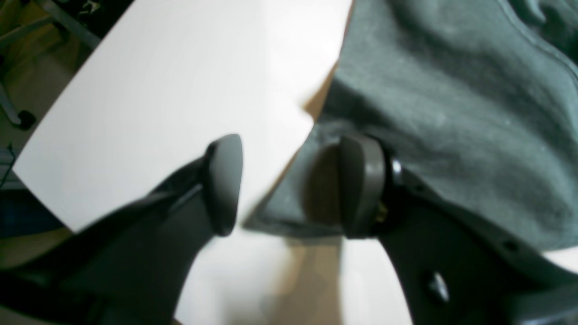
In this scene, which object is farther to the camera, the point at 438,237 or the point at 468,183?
the point at 468,183

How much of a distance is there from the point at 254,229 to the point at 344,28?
0.12 meters

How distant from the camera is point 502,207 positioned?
0.11 meters

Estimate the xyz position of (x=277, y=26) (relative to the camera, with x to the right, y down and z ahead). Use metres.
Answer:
(-0.009, -0.075, 0.133)

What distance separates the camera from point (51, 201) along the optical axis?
0.13 metres

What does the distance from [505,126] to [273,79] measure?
0.12m

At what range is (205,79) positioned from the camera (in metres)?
0.13

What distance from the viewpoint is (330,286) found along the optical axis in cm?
12.0

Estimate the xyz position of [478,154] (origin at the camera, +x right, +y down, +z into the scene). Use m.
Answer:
(0.083, -0.005, 0.109)

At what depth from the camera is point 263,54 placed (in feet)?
0.43

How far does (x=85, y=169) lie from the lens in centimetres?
12.8

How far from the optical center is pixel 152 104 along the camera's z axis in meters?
0.13

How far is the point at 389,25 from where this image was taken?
12.5 cm

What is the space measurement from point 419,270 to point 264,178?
8.0 centimetres

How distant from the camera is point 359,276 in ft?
0.39

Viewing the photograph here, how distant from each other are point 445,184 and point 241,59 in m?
0.12

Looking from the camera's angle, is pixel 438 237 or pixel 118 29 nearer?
pixel 438 237

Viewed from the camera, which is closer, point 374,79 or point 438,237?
point 438,237

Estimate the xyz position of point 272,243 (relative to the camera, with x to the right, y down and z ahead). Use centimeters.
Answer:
(-1.1, 4.0, 12.3)

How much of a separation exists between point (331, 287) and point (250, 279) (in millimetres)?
40
